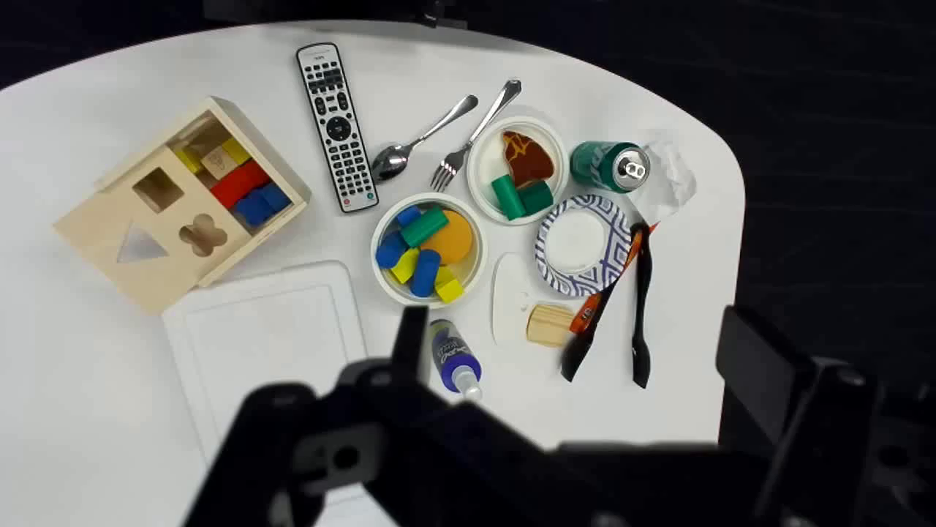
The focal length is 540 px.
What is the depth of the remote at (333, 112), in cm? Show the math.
True size: about 20.5 cm
Edge pixels: (314, 44), (362, 208)
Size in pixels = sqrt((362 - 314)^2 + (208 - 44)^2) = 171 px
Depth = focal length * true size / size in pixels = 540 * 20.5 / 171 = 64.7 cm
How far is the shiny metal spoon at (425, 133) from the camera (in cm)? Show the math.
True size: about 17.6 cm
Edge pixels: (373, 176), (474, 95)
Size in pixels = sqrt((474 - 373)^2 + (176 - 95)^2) = 129 px
Depth = focal length * true size / size in pixels = 540 * 17.6 / 129 = 73.7 cm
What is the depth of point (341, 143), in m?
0.679
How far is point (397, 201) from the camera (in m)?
0.733
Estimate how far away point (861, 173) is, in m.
1.963
